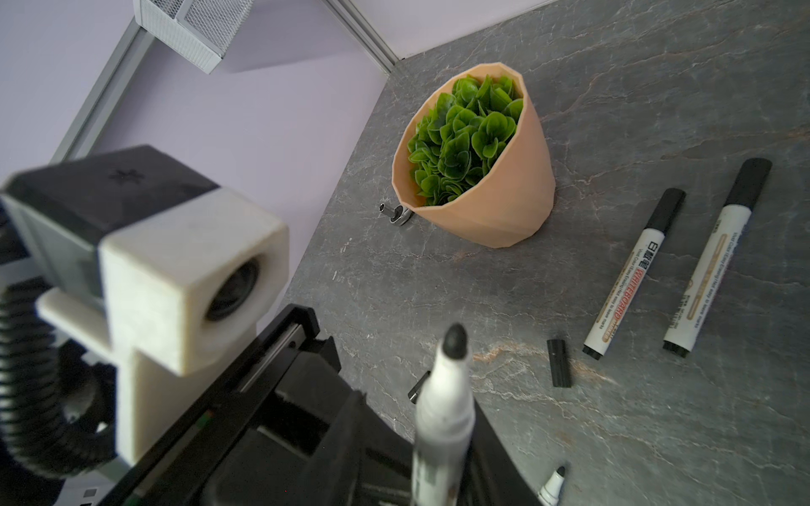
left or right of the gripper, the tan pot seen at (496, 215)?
right
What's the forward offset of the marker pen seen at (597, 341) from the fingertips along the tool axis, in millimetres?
98
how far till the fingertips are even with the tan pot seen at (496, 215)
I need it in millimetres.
158
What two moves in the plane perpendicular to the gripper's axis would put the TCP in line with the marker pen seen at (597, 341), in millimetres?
145 right and 72 down
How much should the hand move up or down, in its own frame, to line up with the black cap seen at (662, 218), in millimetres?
5 up
